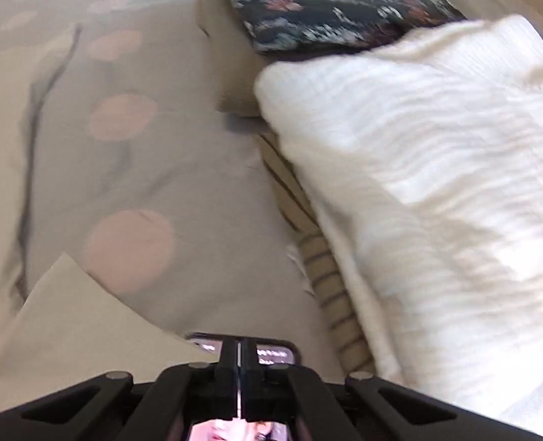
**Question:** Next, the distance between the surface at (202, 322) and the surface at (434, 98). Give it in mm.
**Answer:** 197 mm

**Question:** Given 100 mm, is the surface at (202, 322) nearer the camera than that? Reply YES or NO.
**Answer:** NO

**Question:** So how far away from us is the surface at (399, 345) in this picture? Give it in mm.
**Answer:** 138 mm

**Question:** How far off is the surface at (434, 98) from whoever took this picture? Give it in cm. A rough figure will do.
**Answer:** 20 cm

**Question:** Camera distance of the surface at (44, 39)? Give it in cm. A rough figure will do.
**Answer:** 43 cm

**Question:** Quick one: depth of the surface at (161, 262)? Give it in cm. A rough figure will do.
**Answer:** 25 cm

